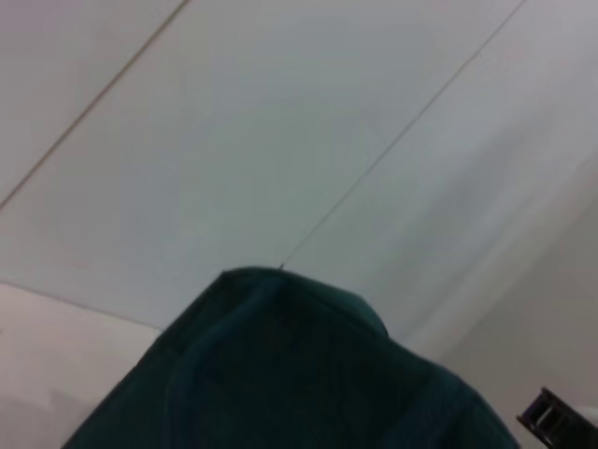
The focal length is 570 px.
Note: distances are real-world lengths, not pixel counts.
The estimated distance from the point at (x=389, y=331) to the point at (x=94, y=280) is 74 cm.
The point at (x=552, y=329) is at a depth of 157 cm.
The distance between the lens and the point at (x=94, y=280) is 52 cm.
